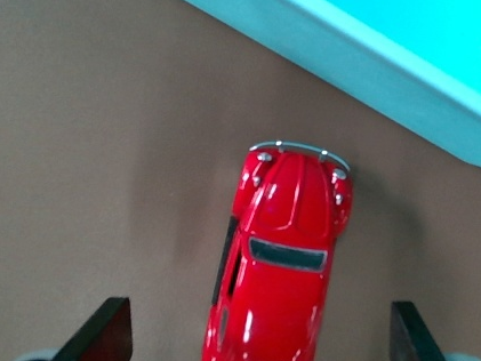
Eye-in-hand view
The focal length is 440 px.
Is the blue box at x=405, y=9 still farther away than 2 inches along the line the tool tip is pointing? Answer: no
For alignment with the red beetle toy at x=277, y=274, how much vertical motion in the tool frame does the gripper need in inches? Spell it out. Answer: up: one inch
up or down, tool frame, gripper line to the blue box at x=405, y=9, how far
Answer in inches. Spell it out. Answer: up: five inches
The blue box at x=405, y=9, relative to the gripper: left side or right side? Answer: right
